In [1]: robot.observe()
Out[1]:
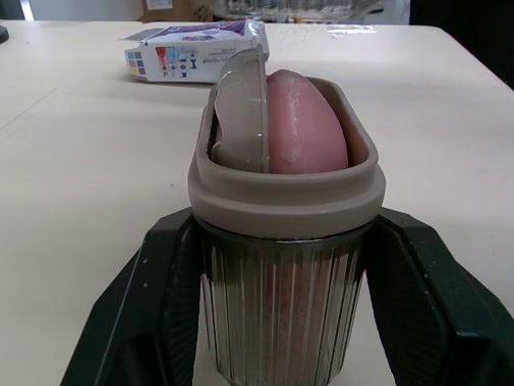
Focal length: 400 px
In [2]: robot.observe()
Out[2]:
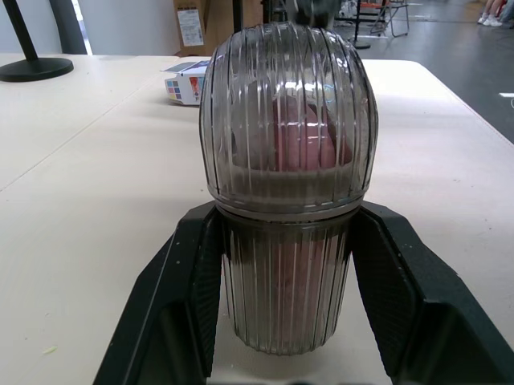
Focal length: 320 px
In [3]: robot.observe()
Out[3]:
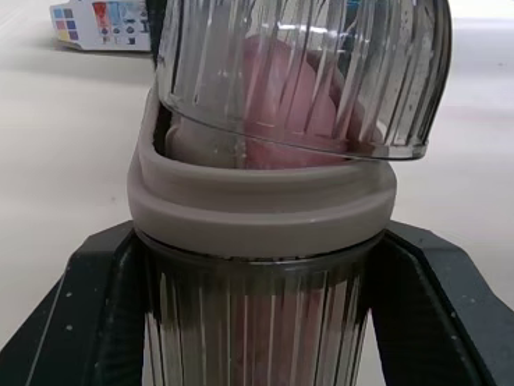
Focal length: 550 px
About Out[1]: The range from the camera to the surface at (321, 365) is 3.9 in.
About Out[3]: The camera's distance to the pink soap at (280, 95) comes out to 2.9 in.
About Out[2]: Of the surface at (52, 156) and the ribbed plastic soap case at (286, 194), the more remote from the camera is the surface at (52, 156).
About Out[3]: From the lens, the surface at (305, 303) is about 3.1 in away.
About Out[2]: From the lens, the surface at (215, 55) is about 3.3 in away.
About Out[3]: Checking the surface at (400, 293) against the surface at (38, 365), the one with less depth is the surface at (38, 365).
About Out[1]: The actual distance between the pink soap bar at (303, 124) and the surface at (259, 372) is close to 2.4 in.
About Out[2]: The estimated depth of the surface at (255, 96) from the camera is 2.9 in.
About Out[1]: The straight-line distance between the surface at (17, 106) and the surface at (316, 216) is 13.5 in.
